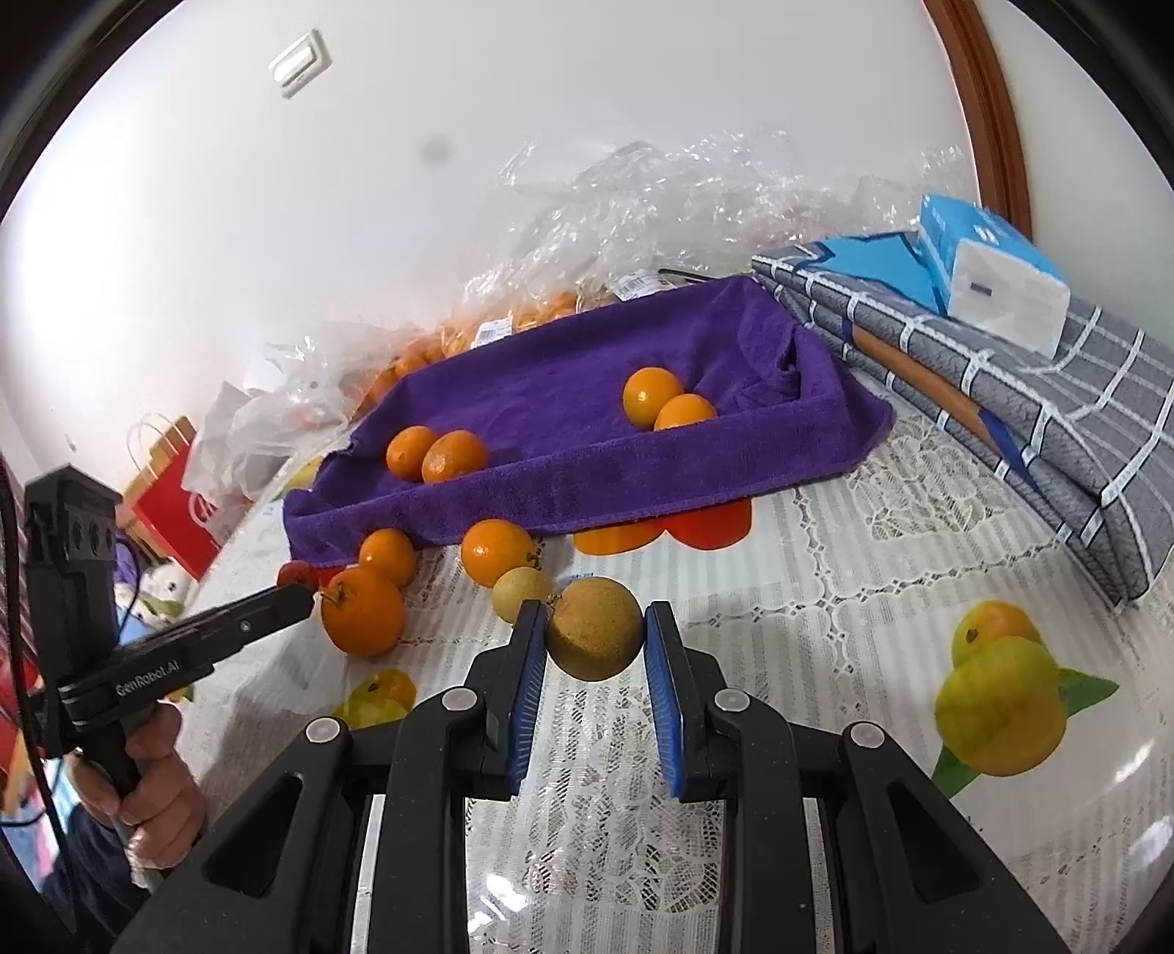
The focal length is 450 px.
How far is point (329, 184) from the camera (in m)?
0.41
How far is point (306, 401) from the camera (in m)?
0.41
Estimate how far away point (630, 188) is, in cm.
39.7
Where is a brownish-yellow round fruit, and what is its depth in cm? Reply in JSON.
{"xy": [595, 638], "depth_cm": 10.5}
